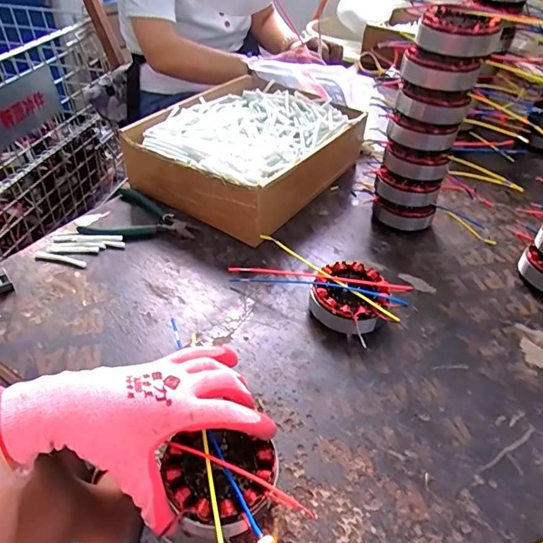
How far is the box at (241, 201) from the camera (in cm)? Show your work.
Opposite edges: (135, 122), (329, 186)
Actual span parallel to the image plane ≈ 31.6 cm
Span in the image = sqrt((329 - 135)^2 + (186 - 122)^2) = 204 px
Focal length ≈ 440 px
Distance from the camera = focal length * actual span / span in the image = 440 * 31.6 / 204 = 68.2 cm
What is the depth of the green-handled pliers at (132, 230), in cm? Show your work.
Opposite edges: (88, 226), (193, 239)
Actual span parallel to the image plane ≈ 14.8 cm
Span in the image = sqrt((193 - 88)^2 + (239 - 226)^2) = 106 px
Distance from the camera = focal length * actual span / span in the image = 440 * 14.8 / 106 = 61.4 cm
